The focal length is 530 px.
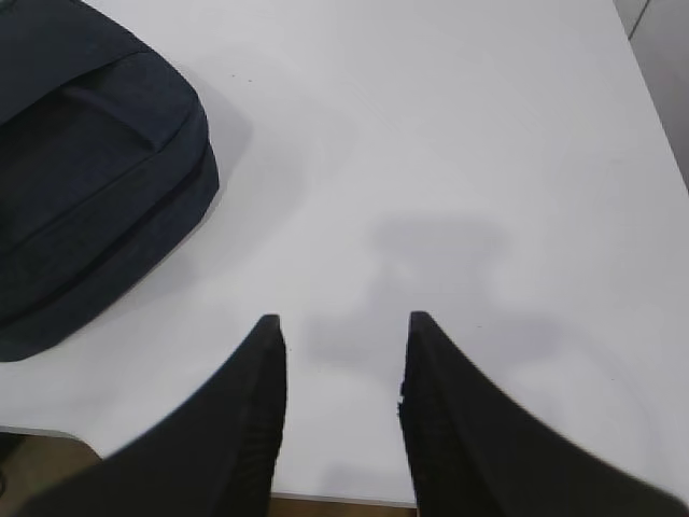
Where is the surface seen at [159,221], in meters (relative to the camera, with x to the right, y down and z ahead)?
(-0.138, -0.013, 0.391)

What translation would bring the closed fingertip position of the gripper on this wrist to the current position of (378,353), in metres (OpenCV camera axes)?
(0.024, 0.058, 0.264)

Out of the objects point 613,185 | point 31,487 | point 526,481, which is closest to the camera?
point 526,481

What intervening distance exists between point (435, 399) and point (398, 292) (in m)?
0.33

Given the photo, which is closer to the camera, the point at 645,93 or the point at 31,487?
the point at 31,487

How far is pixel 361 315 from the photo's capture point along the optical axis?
40.2cm

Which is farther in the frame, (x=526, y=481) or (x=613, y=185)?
(x=613, y=185)

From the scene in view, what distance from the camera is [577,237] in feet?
1.48

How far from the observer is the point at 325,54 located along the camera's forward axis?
58.2 cm

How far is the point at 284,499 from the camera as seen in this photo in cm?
33.6

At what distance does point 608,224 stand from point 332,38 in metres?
0.35

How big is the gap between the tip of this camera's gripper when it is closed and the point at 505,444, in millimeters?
55

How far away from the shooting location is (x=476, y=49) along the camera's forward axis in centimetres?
59.5

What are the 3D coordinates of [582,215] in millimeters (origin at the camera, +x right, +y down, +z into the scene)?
(205, -20, 463)

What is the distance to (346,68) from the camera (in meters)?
0.57

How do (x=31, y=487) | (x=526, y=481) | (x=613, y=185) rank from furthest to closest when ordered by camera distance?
(x=613, y=185)
(x=31, y=487)
(x=526, y=481)

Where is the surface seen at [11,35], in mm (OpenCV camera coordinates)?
(-244, -148, 386)

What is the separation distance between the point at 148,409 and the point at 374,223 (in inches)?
8.80

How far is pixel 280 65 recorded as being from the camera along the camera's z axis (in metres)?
0.57

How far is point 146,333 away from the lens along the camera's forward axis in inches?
15.40

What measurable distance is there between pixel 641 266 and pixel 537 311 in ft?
0.34

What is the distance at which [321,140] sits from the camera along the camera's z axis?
507 mm

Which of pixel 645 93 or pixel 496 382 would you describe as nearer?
pixel 496 382

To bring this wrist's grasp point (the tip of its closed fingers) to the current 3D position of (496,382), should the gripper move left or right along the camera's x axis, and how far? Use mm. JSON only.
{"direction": "right", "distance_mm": 107}

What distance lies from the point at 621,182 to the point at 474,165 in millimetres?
133

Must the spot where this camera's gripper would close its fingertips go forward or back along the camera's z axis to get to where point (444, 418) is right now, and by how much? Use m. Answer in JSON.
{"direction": "back", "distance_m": 0.040}

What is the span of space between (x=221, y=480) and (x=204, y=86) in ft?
1.76
